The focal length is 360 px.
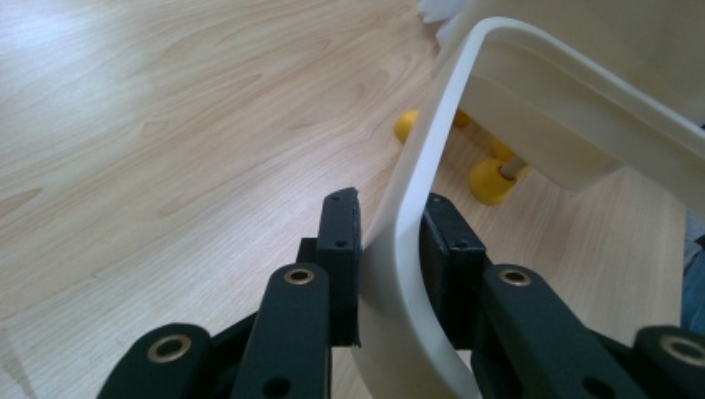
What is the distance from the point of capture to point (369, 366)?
0.088 m

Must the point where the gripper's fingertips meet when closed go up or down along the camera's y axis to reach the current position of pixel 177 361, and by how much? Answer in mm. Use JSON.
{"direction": "down", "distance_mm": 17}

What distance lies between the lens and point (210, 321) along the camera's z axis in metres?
0.195

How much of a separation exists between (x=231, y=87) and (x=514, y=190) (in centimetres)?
26.4

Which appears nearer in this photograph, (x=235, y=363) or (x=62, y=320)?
(x=235, y=363)

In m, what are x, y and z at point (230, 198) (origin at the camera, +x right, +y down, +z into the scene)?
(-0.080, -0.001, 0.237)

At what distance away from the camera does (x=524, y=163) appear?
0.277 meters

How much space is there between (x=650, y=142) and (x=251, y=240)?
0.728 ft

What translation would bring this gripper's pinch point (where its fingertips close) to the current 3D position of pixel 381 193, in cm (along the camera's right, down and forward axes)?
(1.3, -1.2, 16.7)

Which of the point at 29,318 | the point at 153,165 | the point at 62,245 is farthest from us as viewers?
the point at 153,165

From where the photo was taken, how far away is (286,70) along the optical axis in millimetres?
321

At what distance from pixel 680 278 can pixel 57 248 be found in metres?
0.501

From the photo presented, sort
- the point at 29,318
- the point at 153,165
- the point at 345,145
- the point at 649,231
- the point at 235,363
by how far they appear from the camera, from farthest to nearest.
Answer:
the point at 649,231, the point at 345,145, the point at 153,165, the point at 29,318, the point at 235,363

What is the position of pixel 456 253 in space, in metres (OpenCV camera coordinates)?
(0.021, 0.011, 0.075)

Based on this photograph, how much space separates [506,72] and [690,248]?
1.297 ft

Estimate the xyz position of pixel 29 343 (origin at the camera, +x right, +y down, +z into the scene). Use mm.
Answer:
(-150, 66, 166)

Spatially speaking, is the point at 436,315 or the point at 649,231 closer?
the point at 436,315

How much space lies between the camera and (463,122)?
0.356 m

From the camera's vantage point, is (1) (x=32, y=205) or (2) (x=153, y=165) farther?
(2) (x=153, y=165)

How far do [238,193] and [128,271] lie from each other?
78 millimetres

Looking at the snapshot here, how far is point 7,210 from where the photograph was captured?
0.629 feet

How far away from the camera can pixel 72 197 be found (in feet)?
0.675

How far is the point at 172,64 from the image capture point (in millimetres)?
282

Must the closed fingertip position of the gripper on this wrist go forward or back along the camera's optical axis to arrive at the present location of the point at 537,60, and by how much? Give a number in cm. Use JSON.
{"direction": "forward", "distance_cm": 5.6}

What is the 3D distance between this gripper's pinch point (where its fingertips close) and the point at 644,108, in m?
0.144

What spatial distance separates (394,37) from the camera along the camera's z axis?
0.408 metres

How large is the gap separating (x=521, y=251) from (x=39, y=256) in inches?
12.65
